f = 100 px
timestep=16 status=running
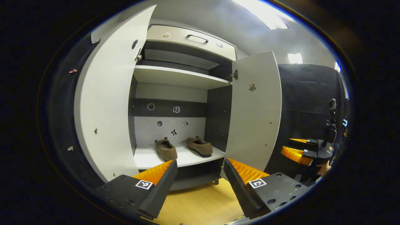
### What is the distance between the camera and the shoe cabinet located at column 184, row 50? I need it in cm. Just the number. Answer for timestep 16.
43.7

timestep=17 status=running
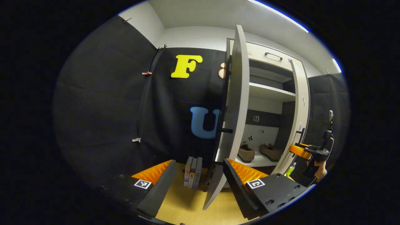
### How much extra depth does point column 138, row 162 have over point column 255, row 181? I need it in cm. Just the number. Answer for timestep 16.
27.7

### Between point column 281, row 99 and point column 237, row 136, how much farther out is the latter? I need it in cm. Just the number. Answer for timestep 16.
18.4

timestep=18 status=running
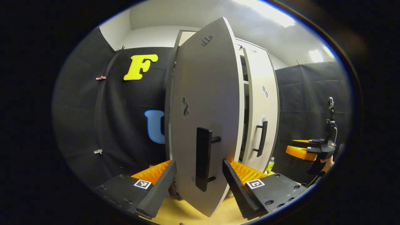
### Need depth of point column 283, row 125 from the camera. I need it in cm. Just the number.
112.8

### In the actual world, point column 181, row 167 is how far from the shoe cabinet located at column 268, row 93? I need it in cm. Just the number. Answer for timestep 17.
100.5

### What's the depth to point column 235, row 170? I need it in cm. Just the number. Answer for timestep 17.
10.1

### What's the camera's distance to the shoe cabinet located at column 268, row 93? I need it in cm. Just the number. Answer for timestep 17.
51.1

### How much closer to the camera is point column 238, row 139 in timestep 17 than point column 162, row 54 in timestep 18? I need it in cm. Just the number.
58.8

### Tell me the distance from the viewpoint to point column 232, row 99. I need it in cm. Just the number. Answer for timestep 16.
51.0

